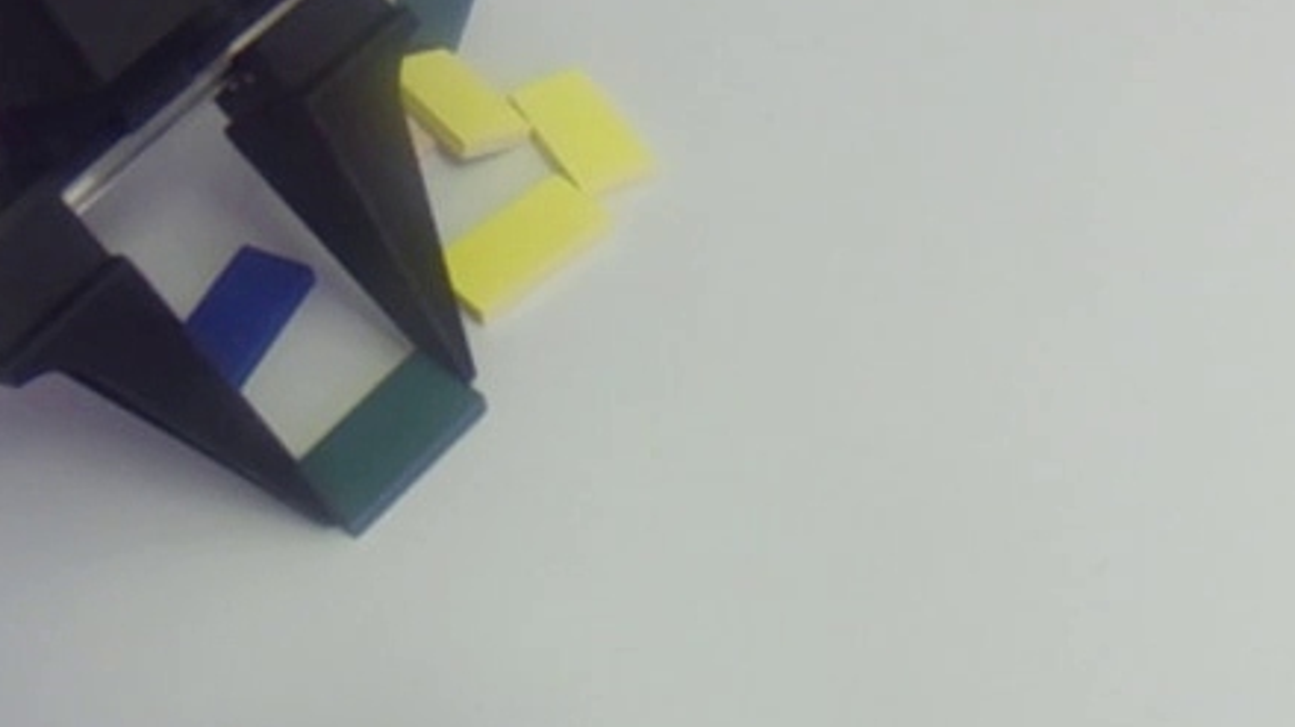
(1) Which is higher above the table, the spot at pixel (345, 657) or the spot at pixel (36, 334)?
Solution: spot at pixel (36, 334)
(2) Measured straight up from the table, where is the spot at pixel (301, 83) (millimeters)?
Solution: 76
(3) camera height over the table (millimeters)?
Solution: 248
